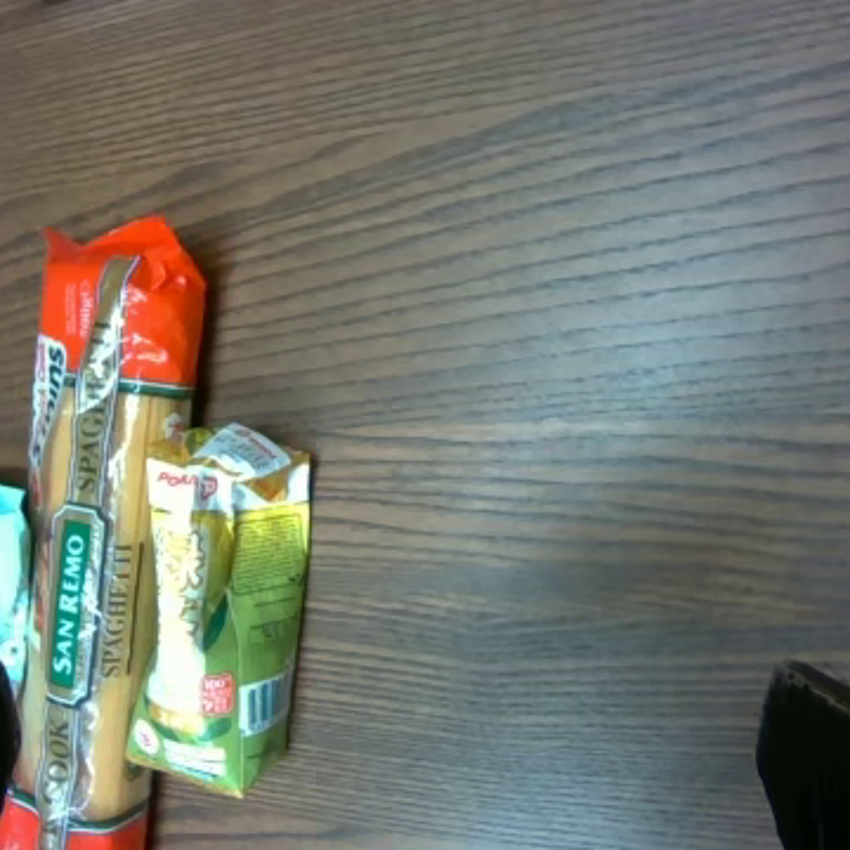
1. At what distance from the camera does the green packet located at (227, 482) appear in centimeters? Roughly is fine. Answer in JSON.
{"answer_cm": 28}
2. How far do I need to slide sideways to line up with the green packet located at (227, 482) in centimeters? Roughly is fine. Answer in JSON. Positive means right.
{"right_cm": -6}
